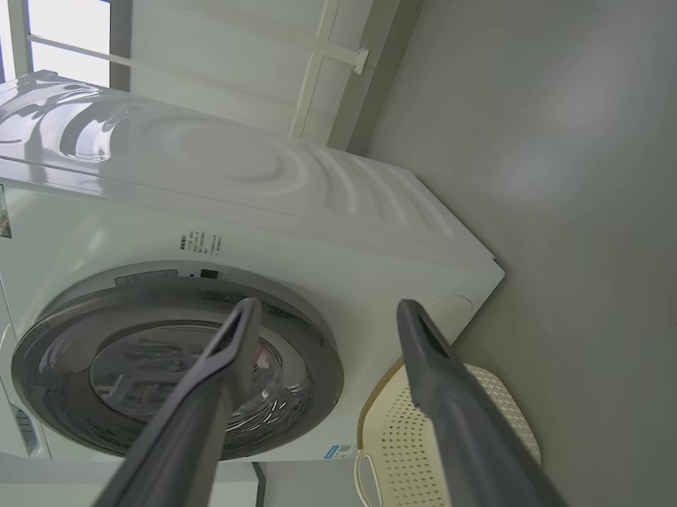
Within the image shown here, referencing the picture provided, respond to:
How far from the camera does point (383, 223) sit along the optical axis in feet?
1.765

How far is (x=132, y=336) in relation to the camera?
433 millimetres

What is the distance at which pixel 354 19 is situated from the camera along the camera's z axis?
1091 millimetres

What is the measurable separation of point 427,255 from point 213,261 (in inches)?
11.82

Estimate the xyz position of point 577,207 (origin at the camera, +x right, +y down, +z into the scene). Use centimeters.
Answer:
(34.4, -6.7, 51.2)

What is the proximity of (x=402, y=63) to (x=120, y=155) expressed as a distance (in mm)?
938

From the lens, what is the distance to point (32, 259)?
374 mm

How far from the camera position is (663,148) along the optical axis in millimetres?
416

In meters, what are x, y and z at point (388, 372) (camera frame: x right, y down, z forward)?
(0.089, 0.213, 0.626)

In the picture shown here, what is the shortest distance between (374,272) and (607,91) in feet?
1.355

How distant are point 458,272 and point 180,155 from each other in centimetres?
44.6

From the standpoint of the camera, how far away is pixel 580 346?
47.9 cm

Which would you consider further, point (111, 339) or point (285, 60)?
point (285, 60)

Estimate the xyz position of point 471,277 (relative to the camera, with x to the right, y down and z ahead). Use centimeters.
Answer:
(20.7, 3.8, 55.1)

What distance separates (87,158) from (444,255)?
1.623 feet

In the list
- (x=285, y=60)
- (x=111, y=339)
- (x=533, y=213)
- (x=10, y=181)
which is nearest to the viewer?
(x=10, y=181)

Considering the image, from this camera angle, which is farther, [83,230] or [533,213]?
[533,213]

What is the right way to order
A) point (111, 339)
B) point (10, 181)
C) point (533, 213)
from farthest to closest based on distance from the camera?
point (533, 213)
point (111, 339)
point (10, 181)

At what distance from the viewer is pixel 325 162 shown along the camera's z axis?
65.2 cm

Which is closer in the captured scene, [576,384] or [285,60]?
[576,384]

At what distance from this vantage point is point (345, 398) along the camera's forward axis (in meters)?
0.674

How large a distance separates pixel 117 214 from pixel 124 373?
0.255m

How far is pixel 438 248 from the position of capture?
0.541 metres
